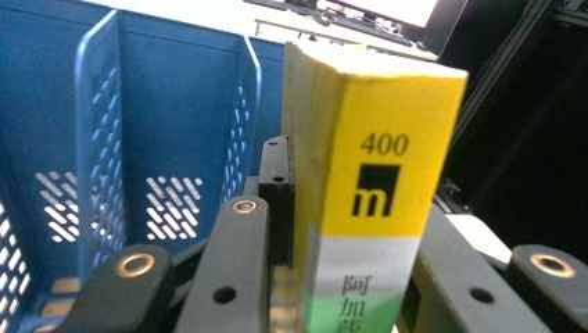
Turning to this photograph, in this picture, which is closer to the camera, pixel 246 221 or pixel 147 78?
pixel 246 221

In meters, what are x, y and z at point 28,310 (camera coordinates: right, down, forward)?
(-0.248, 0.134, 0.280)

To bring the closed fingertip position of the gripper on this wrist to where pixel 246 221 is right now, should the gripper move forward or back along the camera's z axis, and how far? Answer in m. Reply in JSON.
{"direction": "back", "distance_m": 0.040}

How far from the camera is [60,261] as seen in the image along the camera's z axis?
30.1 cm

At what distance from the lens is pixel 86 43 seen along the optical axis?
136mm

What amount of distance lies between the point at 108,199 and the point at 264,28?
1427 millimetres

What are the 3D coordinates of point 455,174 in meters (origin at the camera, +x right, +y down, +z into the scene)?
(0.872, 0.040, 1.617)

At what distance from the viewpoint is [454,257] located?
0.06 metres

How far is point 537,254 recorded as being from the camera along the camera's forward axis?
6.2cm

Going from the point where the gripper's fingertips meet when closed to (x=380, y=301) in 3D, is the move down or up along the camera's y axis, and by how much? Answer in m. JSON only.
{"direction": "down", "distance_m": 0.026}

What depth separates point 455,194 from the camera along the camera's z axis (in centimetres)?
163.7

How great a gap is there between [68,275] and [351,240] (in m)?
0.37

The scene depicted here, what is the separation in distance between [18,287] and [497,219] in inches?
65.42

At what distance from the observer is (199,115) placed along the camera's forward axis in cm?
24.5

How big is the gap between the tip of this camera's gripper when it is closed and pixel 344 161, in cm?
6.4

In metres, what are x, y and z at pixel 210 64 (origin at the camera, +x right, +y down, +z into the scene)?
(-0.062, -0.076, 0.224)

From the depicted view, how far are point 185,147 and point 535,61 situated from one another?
150.7 centimetres

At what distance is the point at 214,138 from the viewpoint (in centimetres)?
26.1

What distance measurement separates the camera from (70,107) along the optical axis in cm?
22.1

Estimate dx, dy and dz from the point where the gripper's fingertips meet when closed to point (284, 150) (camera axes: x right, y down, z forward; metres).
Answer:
(-0.013, -0.008, -0.001)

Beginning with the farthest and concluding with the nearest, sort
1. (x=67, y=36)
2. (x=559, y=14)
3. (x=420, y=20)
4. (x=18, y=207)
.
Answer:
(x=420, y=20)
(x=559, y=14)
(x=18, y=207)
(x=67, y=36)

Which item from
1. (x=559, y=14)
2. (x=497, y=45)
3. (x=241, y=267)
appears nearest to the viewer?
(x=241, y=267)

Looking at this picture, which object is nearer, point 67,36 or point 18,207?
point 67,36

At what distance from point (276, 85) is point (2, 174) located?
8.76 inches

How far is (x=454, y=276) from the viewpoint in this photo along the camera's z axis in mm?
56

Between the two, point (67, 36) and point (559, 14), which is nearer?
point (67, 36)

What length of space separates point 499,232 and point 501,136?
447 mm
